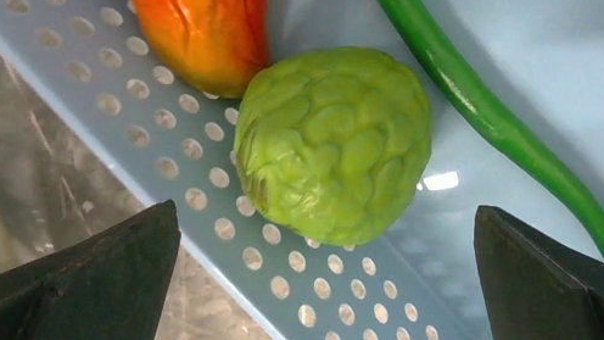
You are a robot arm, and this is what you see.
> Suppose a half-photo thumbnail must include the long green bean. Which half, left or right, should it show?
right
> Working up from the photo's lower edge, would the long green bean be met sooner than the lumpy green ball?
no
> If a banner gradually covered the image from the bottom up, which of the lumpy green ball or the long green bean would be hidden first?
the lumpy green ball
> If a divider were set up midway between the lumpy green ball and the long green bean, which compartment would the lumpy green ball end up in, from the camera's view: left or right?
left
